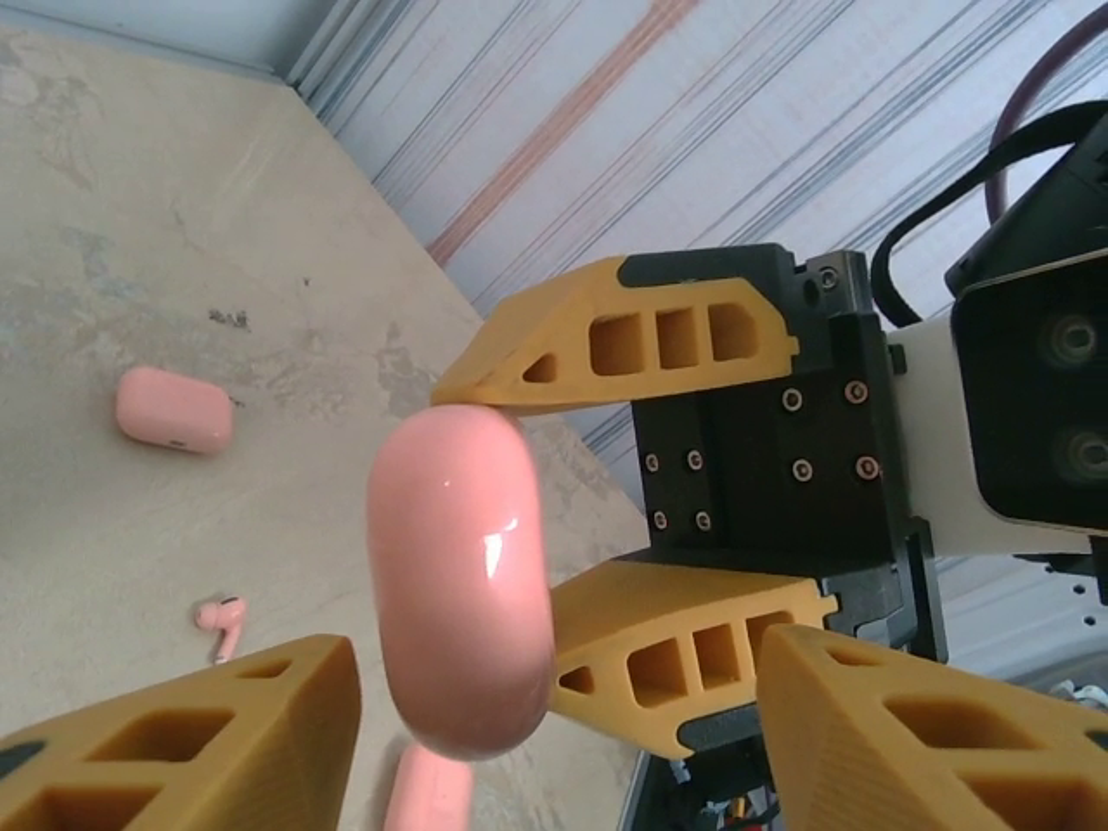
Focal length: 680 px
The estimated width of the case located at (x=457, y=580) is 2.0cm.
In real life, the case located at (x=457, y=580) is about 4.2cm long.
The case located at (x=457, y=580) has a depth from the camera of 7.4cm.
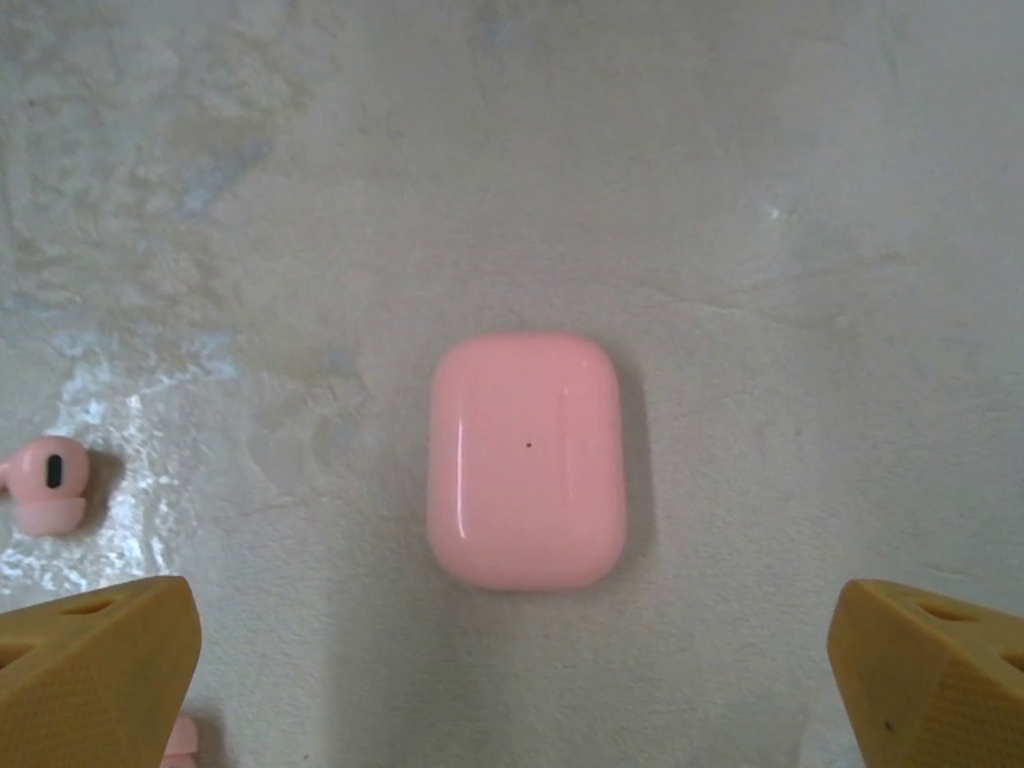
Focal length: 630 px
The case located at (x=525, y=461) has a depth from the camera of 13.8cm.
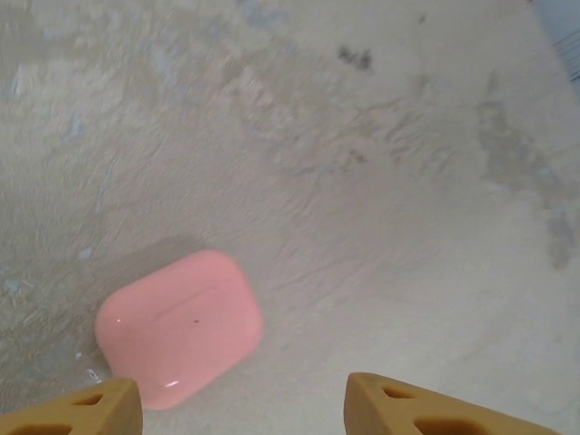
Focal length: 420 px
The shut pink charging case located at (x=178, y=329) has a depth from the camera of 14.5cm.
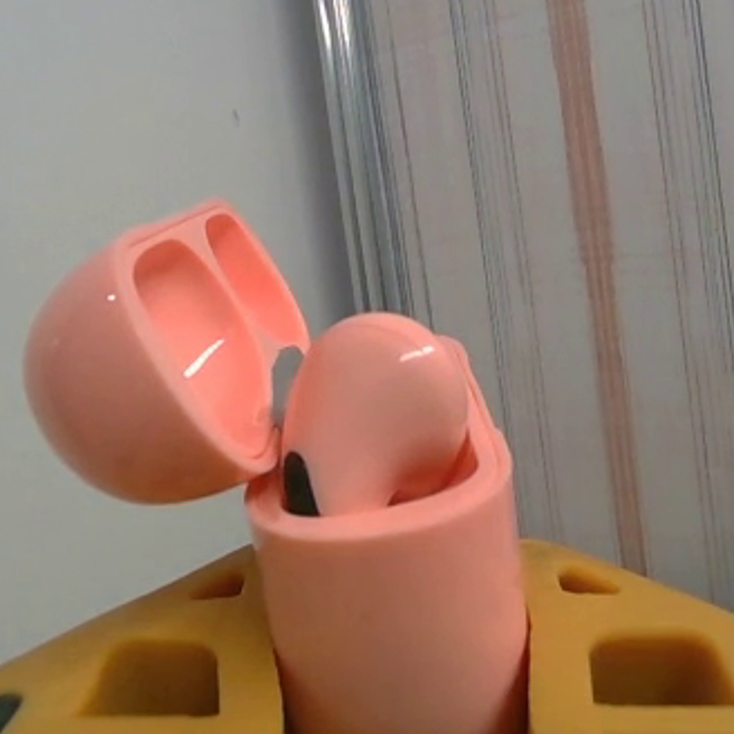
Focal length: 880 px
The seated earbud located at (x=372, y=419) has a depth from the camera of 6.7cm.
